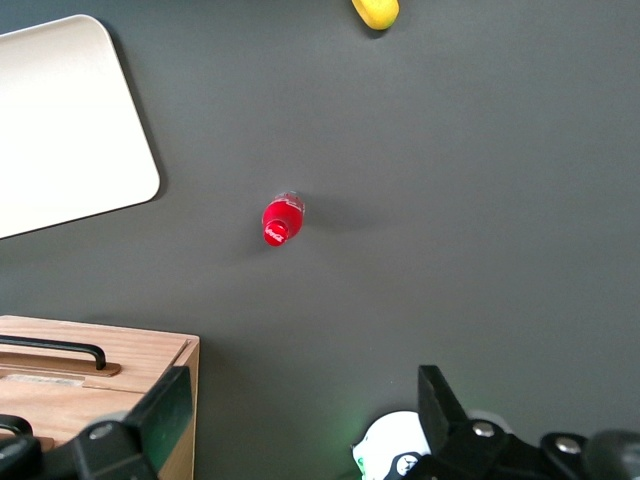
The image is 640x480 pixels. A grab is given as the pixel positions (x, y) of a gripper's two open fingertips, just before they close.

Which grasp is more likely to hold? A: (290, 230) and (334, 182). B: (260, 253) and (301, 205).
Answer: B

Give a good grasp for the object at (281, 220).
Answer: [[248, 213], [311, 239]]

